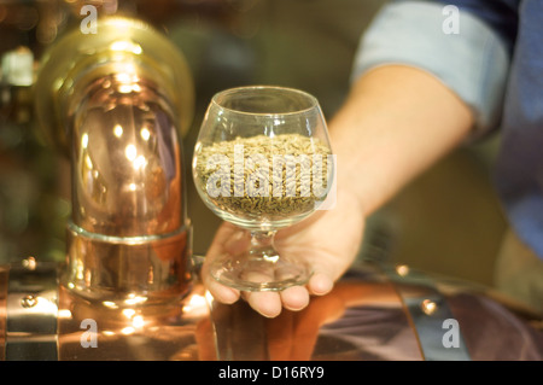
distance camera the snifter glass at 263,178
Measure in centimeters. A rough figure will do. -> approx. 75 cm
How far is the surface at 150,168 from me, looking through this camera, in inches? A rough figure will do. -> approx. 30 in
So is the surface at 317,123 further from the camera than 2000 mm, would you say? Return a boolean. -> false
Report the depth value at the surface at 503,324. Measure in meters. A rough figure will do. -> approx. 0.81 m
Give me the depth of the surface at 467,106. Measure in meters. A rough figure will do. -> approx. 1.02 m
